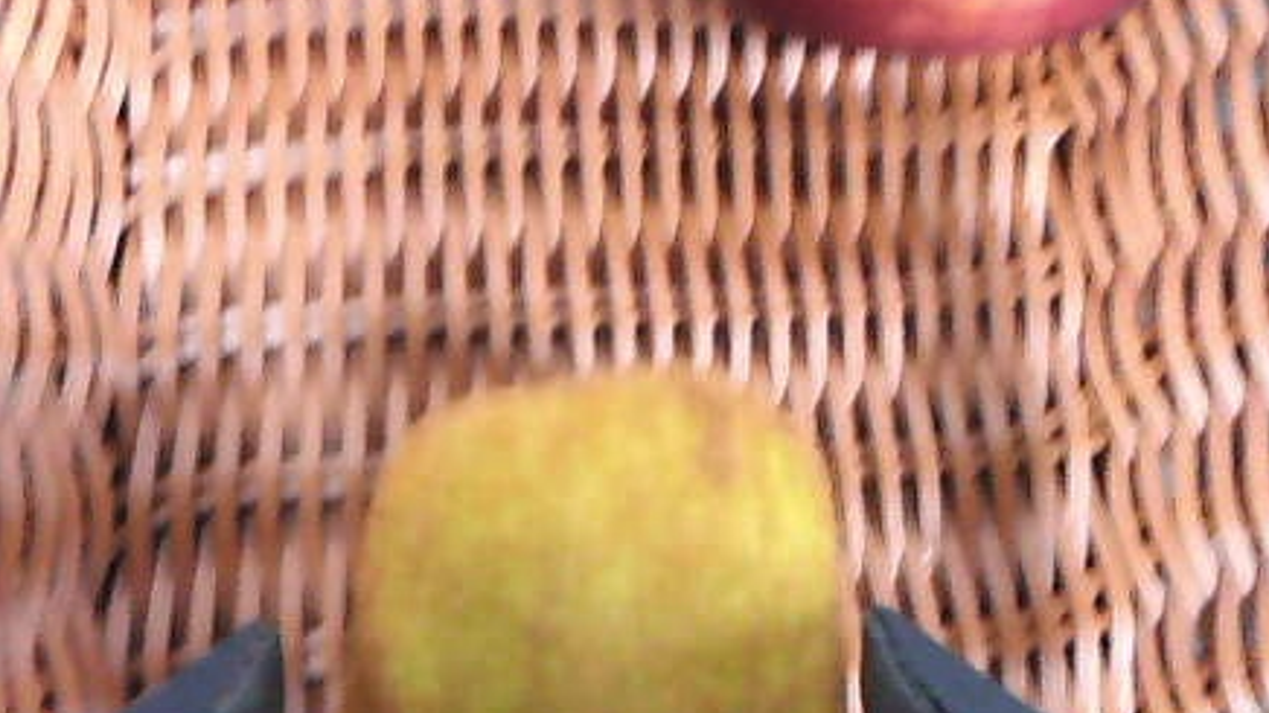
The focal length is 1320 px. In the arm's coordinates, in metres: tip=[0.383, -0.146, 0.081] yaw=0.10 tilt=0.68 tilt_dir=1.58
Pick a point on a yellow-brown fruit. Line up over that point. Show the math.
Yellow-brown fruit: pixel (601, 711)
Spot straight below the gripper: (589, 654)
Offset right in the image ≈ 0.000 m
Offset up in the image ≈ -0.005 m
Image right, in the arm's axes = (cos(yaw), sin(yaw)) = (cos(0.10), sin(0.10)) = (0.995, 0.100)
Image up, in the arm's axes = (-sin(yaw), cos(yaw)) = (-0.100, 0.995)
Move = offset right × image right + offset up × image up = 0.000 × (0.995, 0.100) + (-0.005) × (-0.100, 0.995) = (0.001, -0.005) m
New position = tip + move = (0.383, -0.146) + (0.001, -0.005) = (0.384, -0.151) m
Length of the move = √(0.001² + (-0.005)²) = 0.005 m
Lined up before the move (within 0.02 m)? 0.005 < 0.02, so yes
